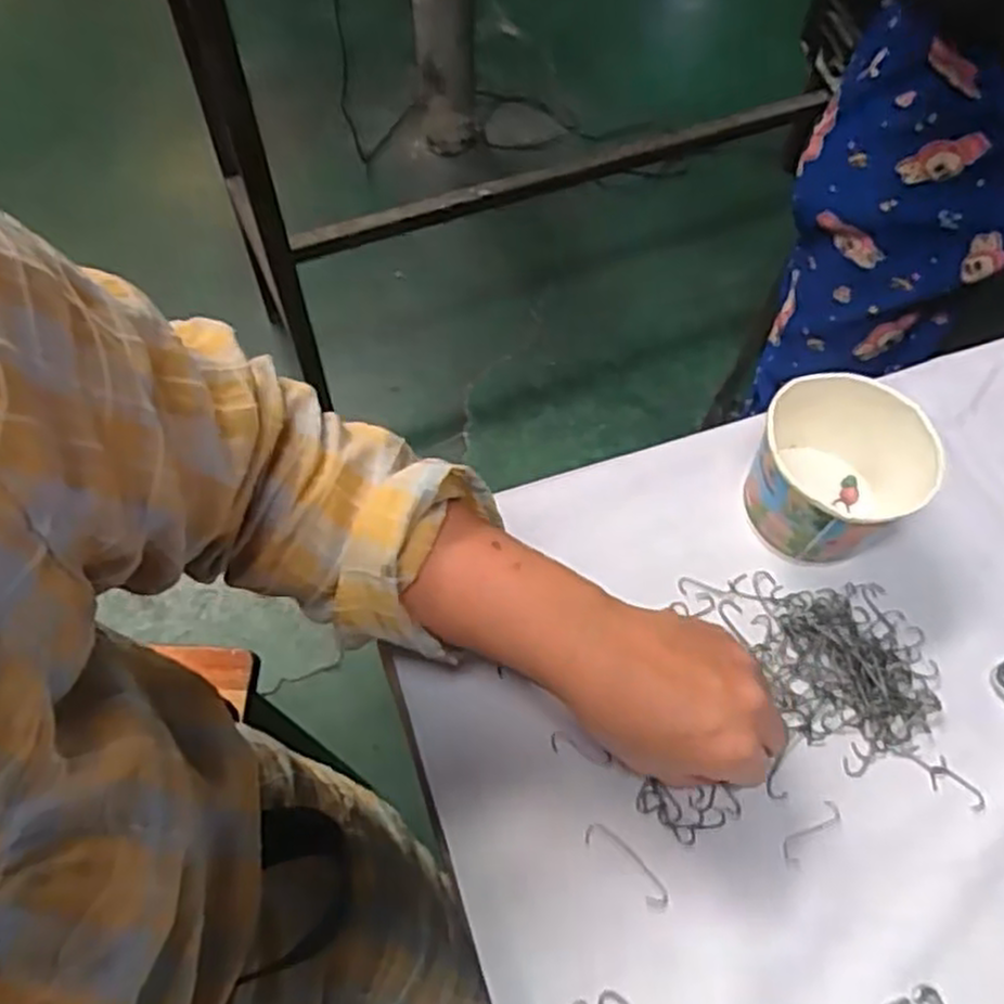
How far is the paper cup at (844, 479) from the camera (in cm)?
47.5
